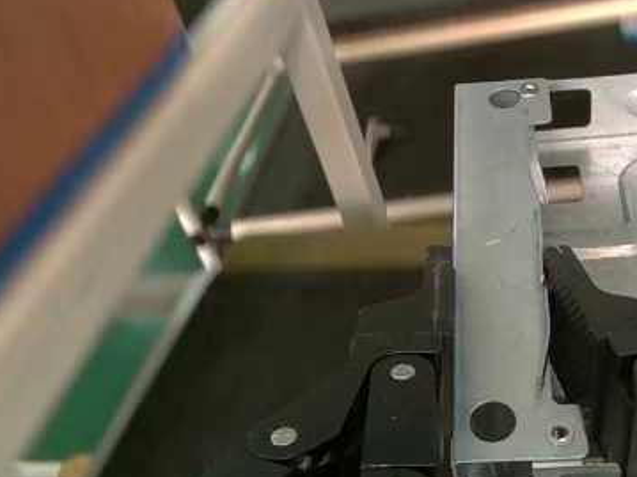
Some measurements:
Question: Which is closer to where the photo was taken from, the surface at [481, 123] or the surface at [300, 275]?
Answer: The surface at [481, 123].

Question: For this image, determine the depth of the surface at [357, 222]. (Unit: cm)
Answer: 62.1cm.

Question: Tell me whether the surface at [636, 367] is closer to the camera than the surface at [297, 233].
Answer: Yep.

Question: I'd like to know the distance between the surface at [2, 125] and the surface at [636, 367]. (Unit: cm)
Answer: 21.1cm.

